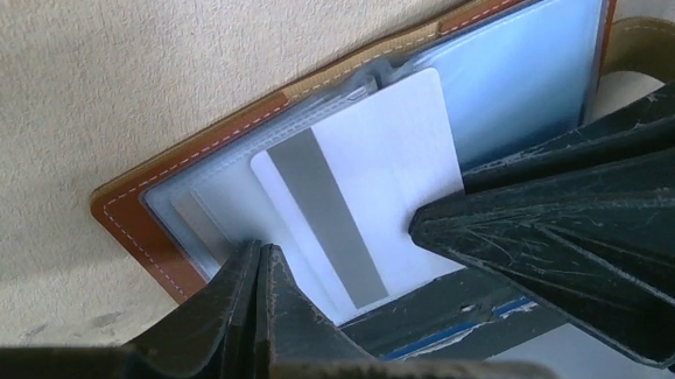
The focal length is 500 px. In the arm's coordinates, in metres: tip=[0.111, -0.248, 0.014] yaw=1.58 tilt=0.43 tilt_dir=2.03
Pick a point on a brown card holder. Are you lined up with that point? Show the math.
Brown card holder: at (122, 215)
Spot straight below the gripper: (246, 227)
Gap right in the image: about -0.035 m
Gap up in the image: about 0.021 m
Image right, in the arm's axes = (cos(yaw), sin(yaw)) = (cos(1.58), sin(1.58)) = (-0.009, 1.000)
Image up, in the arm's axes = (-sin(yaw), cos(yaw)) = (-1.000, -0.009)
Move = gap right * image right + gap up * image up = -0.035 * (-0.009, 1.000) + 0.021 * (-1.000, -0.009) = (-0.021, -0.035) m
Target = tip + move = (0.111, -0.248) + (-0.021, -0.035) = (0.090, -0.283) m
Length of the move = sqrt((-0.021)^2 + (-0.035)^2) = 0.041 m
Lined up (within 0.02 m)? 0.041 >= 0.02, so no
